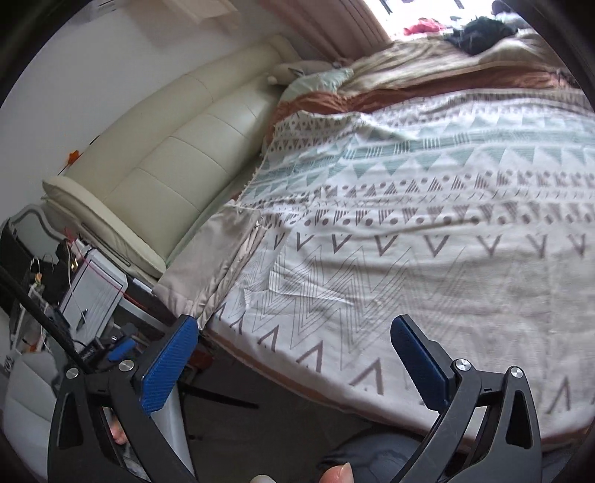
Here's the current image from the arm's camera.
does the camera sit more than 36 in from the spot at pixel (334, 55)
yes
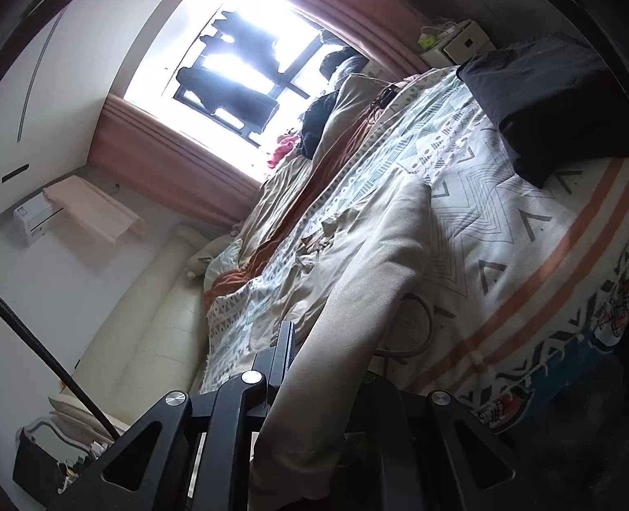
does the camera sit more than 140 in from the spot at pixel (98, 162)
no
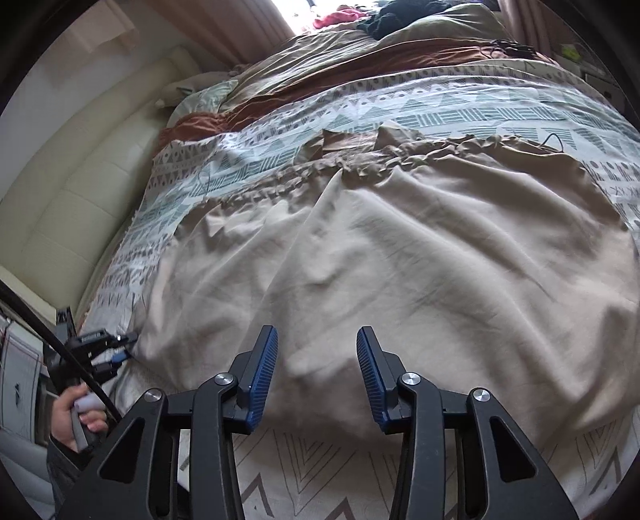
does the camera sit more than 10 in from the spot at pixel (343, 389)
no
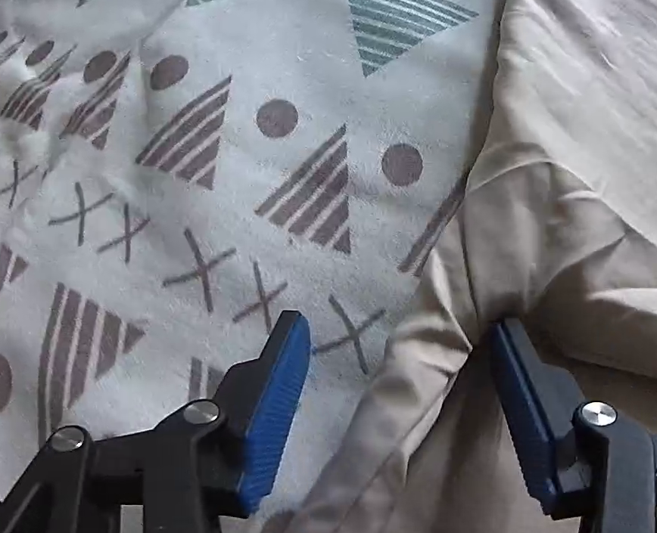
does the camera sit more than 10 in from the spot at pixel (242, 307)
no
